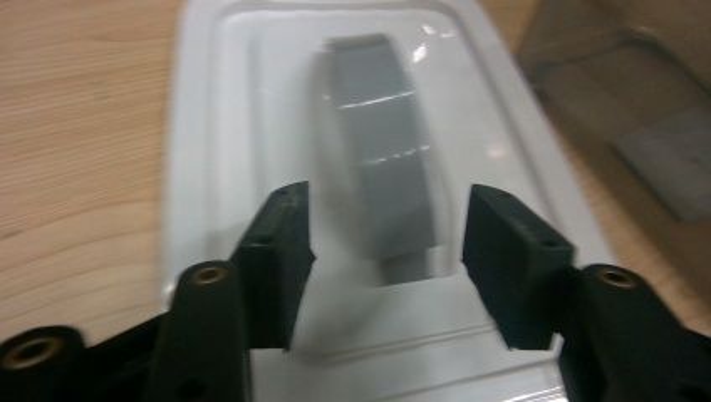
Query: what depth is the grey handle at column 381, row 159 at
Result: It's 124 mm away.
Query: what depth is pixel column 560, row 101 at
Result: It's 200 mm away.
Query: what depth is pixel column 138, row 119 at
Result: It's 164 mm away.
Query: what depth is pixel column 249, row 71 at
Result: It's 185 mm away.
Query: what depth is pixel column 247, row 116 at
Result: It's 172 mm away.
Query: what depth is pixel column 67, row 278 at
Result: It's 130 mm away.
